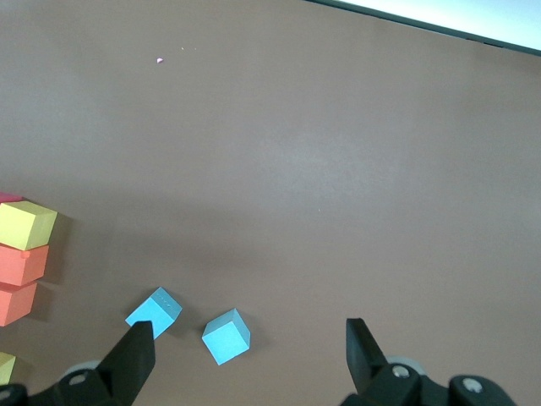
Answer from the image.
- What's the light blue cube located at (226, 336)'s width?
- 7.7 cm
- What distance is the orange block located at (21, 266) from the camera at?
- 53.5 cm
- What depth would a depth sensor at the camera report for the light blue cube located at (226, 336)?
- 56.0 cm
